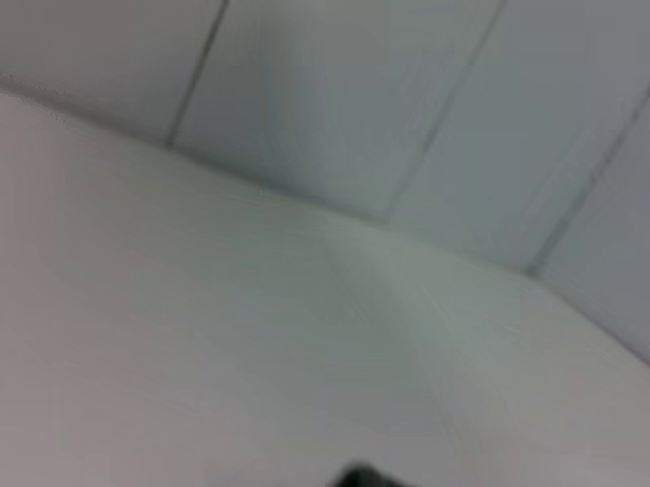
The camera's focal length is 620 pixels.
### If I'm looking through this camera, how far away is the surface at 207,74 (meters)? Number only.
0.881

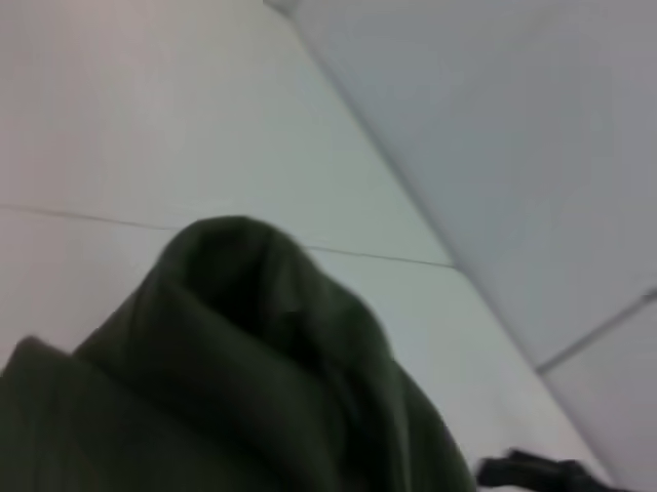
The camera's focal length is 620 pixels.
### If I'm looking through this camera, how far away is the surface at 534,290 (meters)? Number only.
0.831

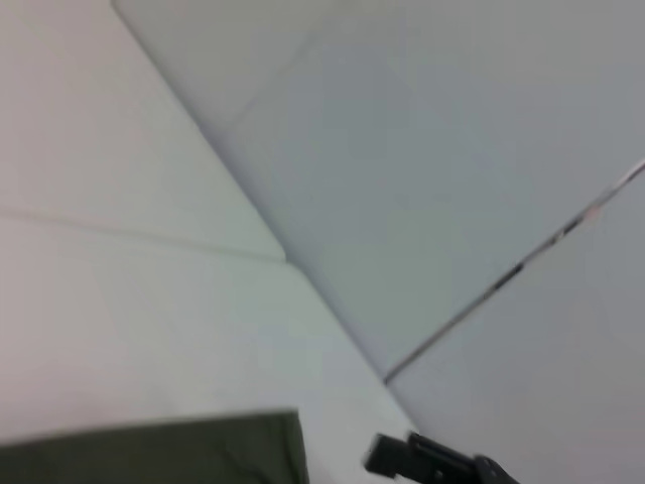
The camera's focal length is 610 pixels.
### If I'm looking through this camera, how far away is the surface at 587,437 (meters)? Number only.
0.617

